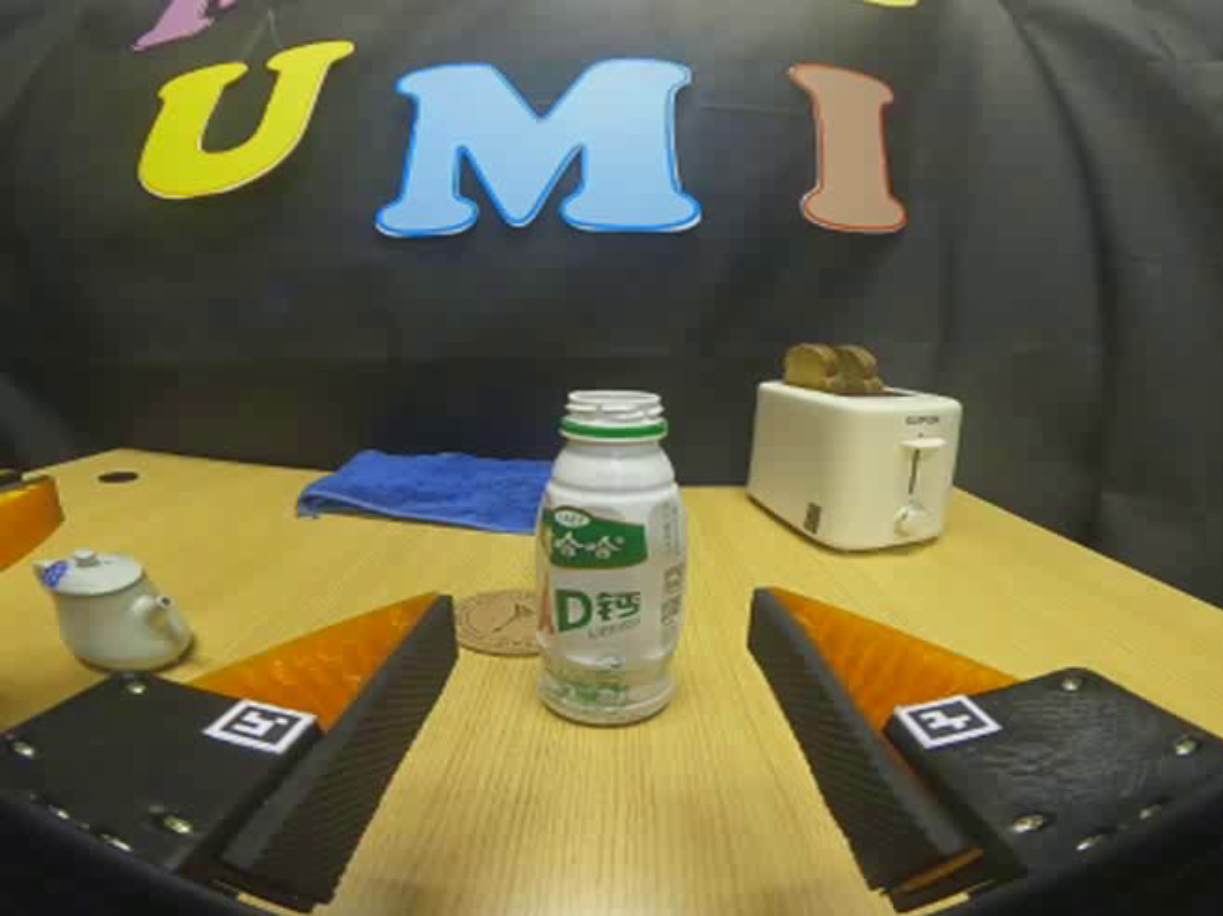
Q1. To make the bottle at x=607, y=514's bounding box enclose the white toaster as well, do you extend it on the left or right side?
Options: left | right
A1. right

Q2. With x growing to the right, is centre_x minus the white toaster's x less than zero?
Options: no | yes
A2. yes

